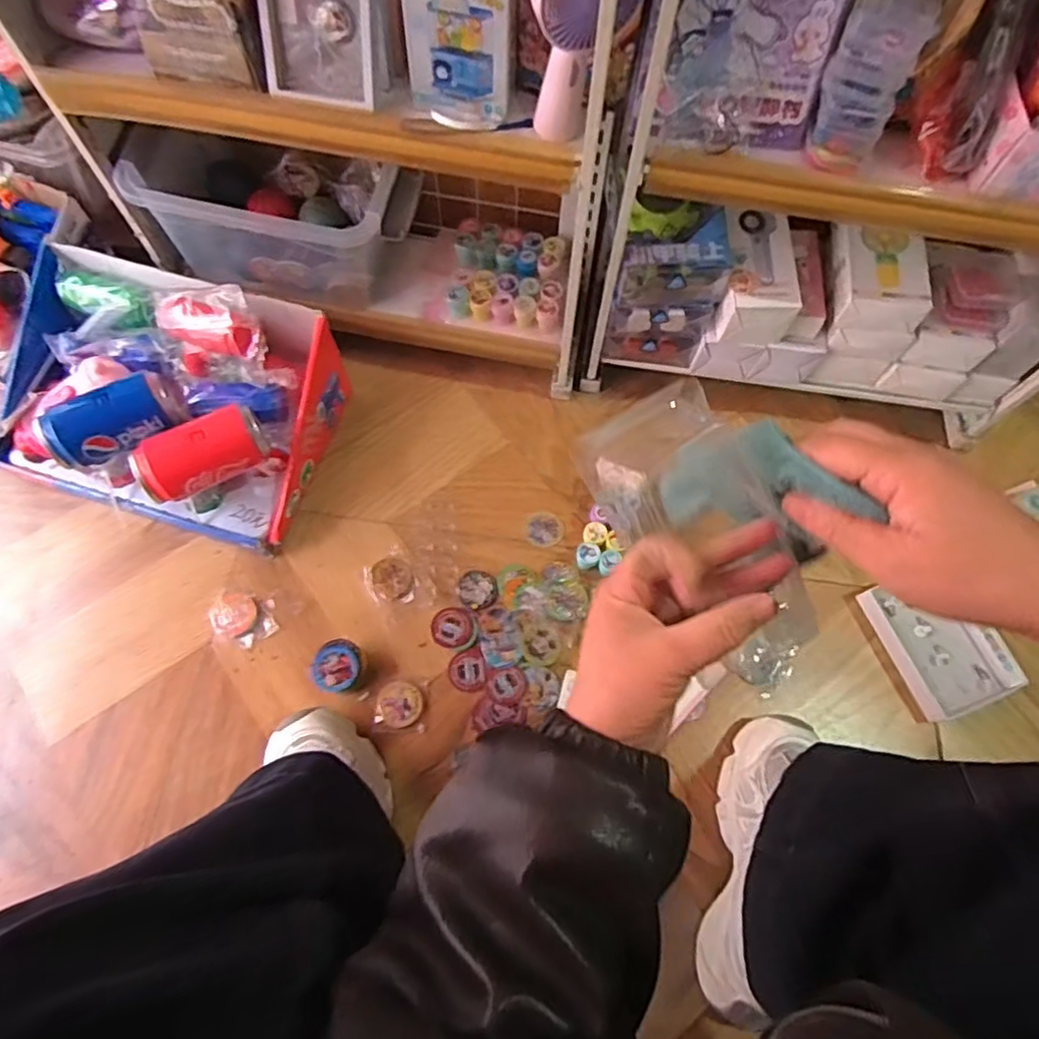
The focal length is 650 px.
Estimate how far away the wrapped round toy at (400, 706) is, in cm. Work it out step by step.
Endpoints: (373, 705), (426, 705)
Actual size ≈ 5.6 cm
Apparent size = 426 - 373 = 53 px
Depth = focal length × actual size / apparent size = 650 × 5.6 / 53 = 68.7 cm
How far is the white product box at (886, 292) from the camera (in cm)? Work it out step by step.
Endpoints: (881, 228), (881, 357)
Actual size ≈ 13.7 cm
Apparent size = 357 - 228 = 129 px
Depth = focal length × actual size / apparent size = 650 × 13.7 / 129 = 69.0 cm
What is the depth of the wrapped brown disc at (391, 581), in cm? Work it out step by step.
Endpoints: (368, 578), (414, 578)
Actual size ≈ 5.2 cm
Apparent size = 414 - 368 = 46 px
Depth = focal length × actual size / apparent size = 650 × 5.2 / 46 = 73.5 cm
